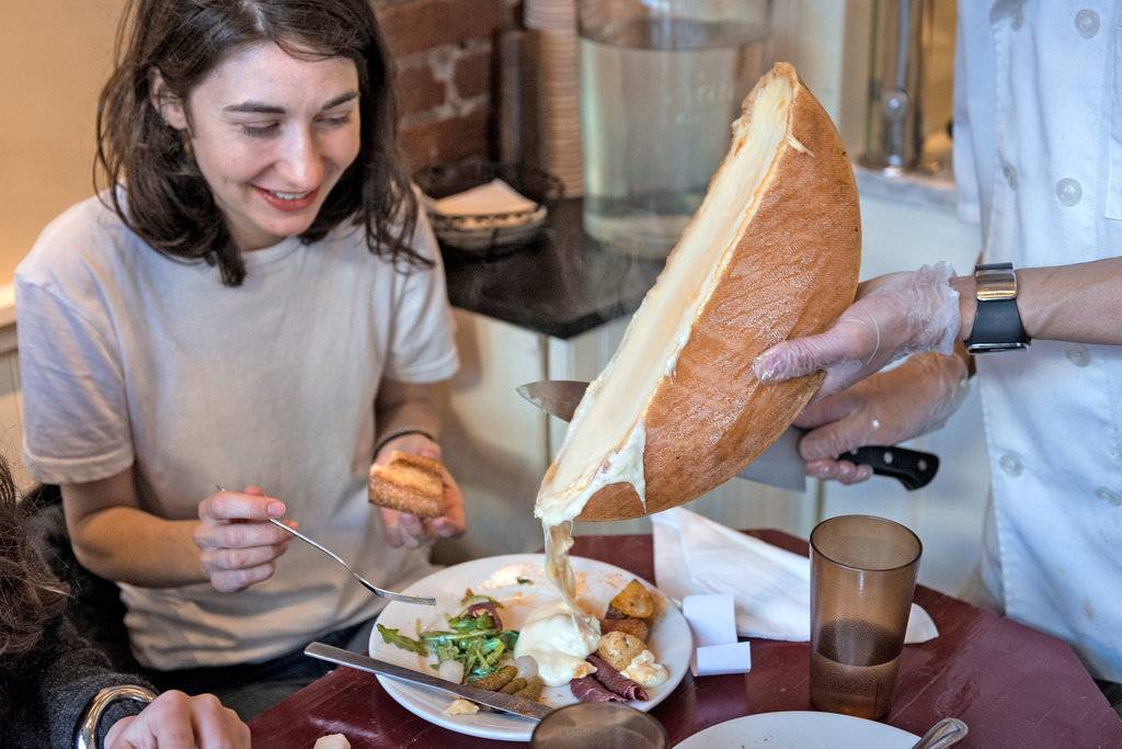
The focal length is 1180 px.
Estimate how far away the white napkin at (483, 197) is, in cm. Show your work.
Edge pixels: (430, 208), (532, 200)
True size: about 18.4 cm
Size in the image = sqrt((532 - 430)^2 + (208 - 200)^2) = 102 px
Distance = focal length * true size / size in the image = 1180 * 18.4 / 102 = 212.9 cm
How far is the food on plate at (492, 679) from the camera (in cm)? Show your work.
Edge pixels: (475, 687), (515, 666)
True size: about 4.2 cm
Size in the image = sqrt((515 - 475)^2 + (687 - 666)^2) = 45 px
Distance = focal length * true size / size in the image = 1180 * 4.2 / 45 = 110.1 cm
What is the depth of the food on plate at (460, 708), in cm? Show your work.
Edge pixels: (445, 709), (480, 709)
True size: about 3.1 cm
Size in the image = 480 - 445 = 35 px
Distance = focal length * true size / size in the image = 1180 * 3.1 / 35 = 104.5 cm
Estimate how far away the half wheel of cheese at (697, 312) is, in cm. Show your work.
Edge pixels: (797, 73), (546, 528)
True size: about 43.8 cm
Size in the image = sqrt((797 - 546)^2 + (528 - 73)^2) = 520 px
Distance = focal length * true size / size in the image = 1180 * 43.8 / 520 = 99.4 cm
